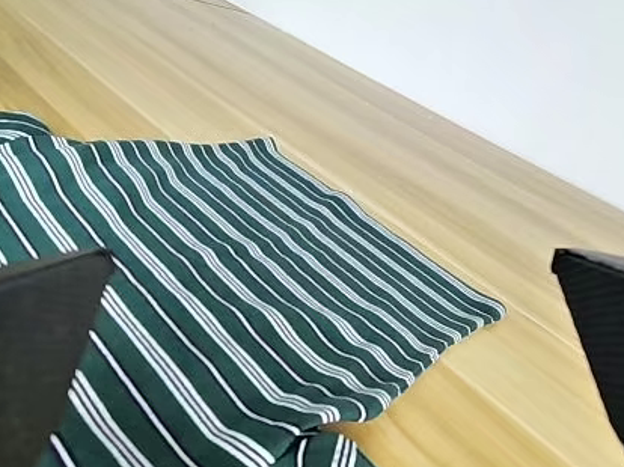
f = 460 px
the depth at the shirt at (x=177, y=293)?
24.5 cm
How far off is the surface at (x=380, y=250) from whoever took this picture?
36.0 cm
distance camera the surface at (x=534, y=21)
63.9 cm
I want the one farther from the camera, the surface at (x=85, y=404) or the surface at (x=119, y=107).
the surface at (x=119, y=107)
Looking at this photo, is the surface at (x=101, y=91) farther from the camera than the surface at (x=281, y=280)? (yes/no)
yes
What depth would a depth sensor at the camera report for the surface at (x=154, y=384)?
19.9 cm
